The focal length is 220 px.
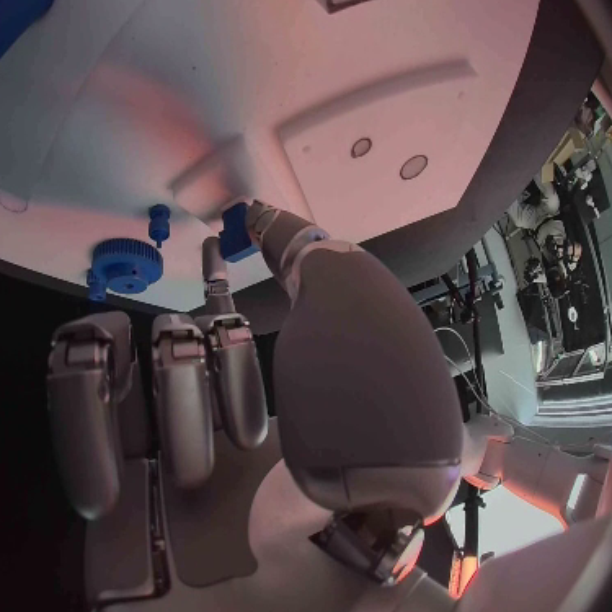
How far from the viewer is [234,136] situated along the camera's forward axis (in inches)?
3.71

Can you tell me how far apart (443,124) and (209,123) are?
0.134 m

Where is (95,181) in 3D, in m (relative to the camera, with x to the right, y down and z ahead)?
(-0.114, -0.055, 0.077)

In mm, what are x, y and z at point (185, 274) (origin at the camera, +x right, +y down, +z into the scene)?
(-125, -25, 205)

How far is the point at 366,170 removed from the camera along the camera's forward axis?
132 mm

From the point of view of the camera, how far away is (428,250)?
1.157ft

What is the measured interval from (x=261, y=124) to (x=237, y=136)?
0.013 meters

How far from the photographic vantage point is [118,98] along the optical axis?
5.2 centimetres

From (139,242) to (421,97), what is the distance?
20.0 centimetres

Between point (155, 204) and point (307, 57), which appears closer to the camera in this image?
point (307, 57)

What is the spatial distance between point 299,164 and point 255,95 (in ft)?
0.132

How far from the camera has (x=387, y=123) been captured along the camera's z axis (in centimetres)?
10.0

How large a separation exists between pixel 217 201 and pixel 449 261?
0.509 m

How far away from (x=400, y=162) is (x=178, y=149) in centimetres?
13.6

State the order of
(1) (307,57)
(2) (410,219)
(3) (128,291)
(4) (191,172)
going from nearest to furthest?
(1) (307,57) → (4) (191,172) → (3) (128,291) → (2) (410,219)

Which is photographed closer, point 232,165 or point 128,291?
point 232,165

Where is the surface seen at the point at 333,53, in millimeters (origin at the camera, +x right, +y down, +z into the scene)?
(16, -85, 70)

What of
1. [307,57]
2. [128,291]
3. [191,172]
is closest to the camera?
[307,57]

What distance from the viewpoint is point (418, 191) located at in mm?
169

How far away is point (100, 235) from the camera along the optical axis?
4.37 inches

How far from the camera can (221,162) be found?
9.8 centimetres

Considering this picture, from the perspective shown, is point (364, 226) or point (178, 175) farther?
point (364, 226)

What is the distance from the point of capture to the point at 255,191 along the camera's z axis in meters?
0.124
